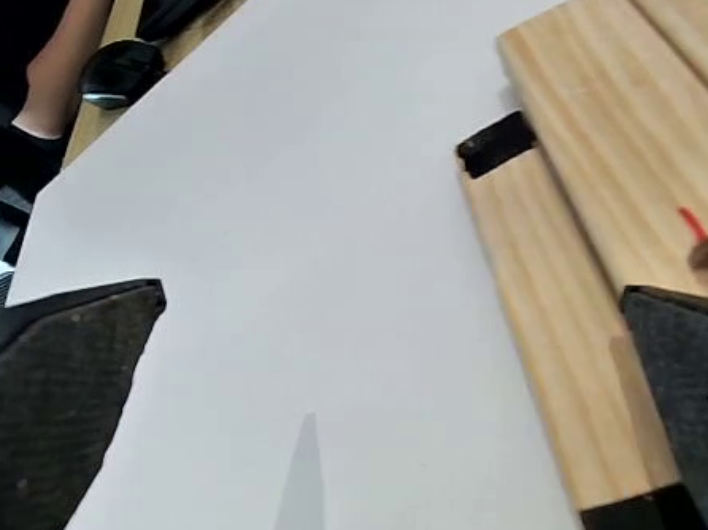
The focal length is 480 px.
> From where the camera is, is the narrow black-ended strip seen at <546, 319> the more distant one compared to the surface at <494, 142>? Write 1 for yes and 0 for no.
0
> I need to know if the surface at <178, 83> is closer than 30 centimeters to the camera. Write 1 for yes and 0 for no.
0
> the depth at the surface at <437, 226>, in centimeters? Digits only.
16.1
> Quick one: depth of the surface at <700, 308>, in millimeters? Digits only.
68
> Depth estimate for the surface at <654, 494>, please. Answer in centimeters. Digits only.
8.8
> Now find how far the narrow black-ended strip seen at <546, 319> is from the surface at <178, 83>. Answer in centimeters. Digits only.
34.3
